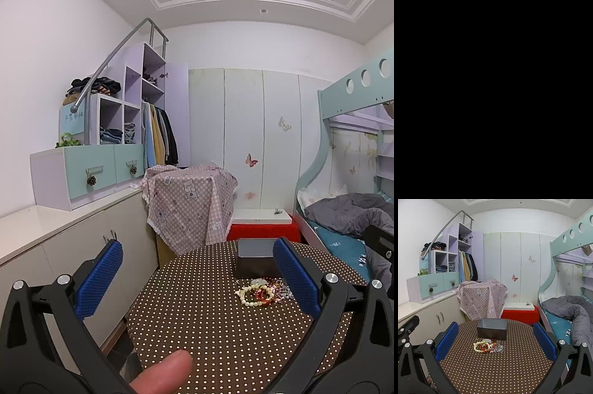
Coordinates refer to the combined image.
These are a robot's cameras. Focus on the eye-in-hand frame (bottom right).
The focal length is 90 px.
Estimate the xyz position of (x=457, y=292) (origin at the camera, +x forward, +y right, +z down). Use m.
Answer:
(1.207, -0.527, -0.049)

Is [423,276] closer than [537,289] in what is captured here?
Yes

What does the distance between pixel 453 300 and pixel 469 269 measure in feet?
2.113

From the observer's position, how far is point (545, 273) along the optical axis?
1601 millimetres

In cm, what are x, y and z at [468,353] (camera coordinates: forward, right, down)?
(32.2, -11.1, 23.9)

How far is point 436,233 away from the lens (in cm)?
107.4

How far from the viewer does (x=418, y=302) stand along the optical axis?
76.1cm

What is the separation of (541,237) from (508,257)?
821mm

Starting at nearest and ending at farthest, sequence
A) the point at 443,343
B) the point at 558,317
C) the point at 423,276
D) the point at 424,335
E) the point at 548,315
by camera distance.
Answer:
the point at 443,343 → the point at 424,335 → the point at 423,276 → the point at 558,317 → the point at 548,315

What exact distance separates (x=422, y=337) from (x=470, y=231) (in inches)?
78.32

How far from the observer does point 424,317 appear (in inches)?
25.93

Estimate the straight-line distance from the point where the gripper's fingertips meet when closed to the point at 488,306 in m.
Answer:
1.036

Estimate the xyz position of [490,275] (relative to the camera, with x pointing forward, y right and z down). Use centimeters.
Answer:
(185.0, -10.8, -43.0)

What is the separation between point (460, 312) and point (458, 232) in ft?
4.255

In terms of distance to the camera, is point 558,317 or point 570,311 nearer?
point 570,311

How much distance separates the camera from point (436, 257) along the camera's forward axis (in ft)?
3.461

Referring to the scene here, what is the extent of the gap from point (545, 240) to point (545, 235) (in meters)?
0.131

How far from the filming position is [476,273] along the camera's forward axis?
67.86 inches

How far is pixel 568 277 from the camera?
4.860ft

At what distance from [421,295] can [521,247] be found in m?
1.795

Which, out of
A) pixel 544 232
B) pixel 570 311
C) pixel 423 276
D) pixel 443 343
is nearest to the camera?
pixel 443 343

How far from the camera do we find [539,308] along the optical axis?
5.256 feet

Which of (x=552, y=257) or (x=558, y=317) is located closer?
(x=558, y=317)

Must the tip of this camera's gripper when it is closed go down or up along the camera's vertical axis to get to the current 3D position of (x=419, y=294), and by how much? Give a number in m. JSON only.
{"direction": "up", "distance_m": 0.062}

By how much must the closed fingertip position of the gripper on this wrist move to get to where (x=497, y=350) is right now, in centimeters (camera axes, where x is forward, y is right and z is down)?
(21.7, 0.7, 19.0)

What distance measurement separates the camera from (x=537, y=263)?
159.2cm

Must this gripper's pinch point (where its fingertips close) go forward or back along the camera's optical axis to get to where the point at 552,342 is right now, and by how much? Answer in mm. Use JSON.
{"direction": "back", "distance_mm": 64}
